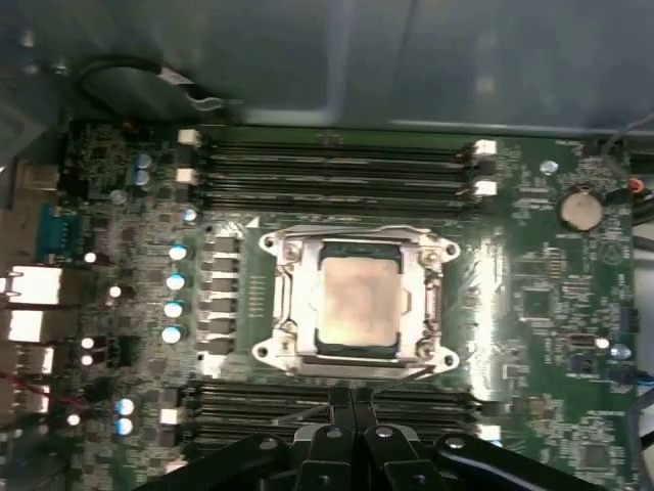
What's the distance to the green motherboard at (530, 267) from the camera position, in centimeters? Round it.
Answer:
21
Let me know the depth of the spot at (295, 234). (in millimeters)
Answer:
207
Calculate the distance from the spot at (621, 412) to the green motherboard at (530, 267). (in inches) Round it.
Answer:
3
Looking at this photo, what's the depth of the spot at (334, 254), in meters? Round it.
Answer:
0.20
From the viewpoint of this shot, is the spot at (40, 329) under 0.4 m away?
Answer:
yes
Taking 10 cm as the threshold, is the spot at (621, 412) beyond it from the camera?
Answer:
yes
